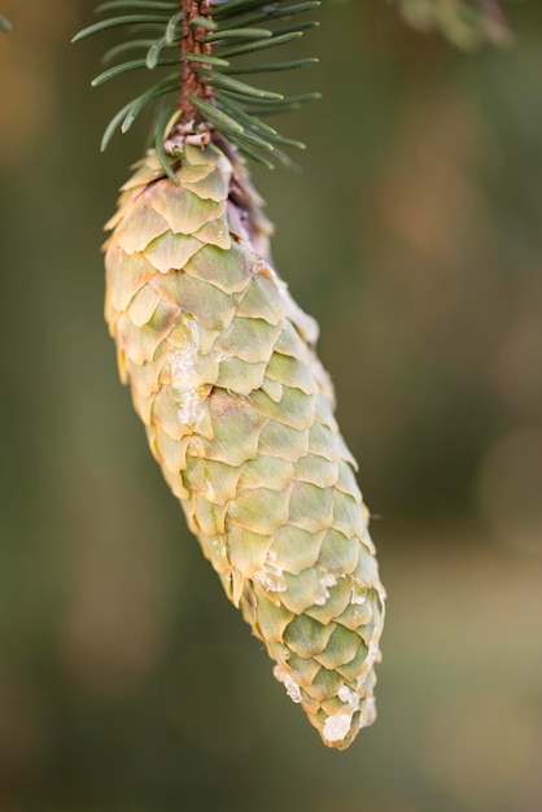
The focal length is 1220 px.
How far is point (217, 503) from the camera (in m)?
0.231
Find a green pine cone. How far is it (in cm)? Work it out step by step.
Pixel: (247, 426)
Edge pixels: (153, 156), (350, 742)
Apparent span = √((350 − 153)² + (742 − 156)²) = 618 px
Actual span ≈ 11.7 cm
Distance from the camera = focal length × actual span ÷ apparent span = 1220 × 11.7 ÷ 618 = 23.1 cm
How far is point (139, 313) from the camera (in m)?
0.234
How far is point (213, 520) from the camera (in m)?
0.232
